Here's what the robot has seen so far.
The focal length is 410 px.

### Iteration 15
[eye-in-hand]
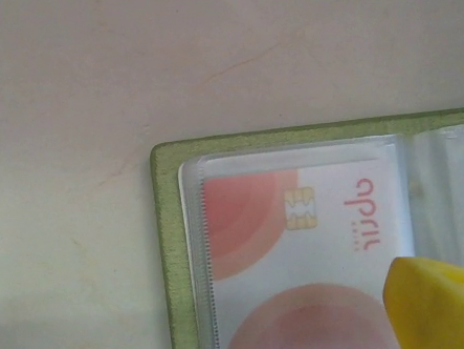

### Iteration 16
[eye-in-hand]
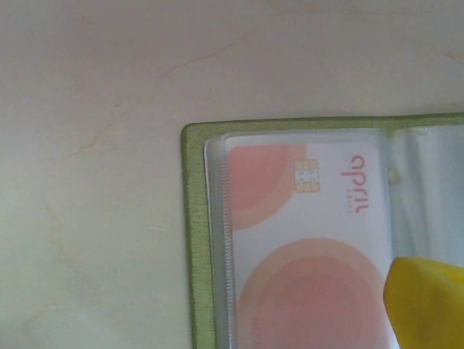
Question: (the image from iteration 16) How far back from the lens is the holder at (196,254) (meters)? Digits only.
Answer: 0.142

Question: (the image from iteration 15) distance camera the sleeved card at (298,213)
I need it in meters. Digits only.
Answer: 0.119

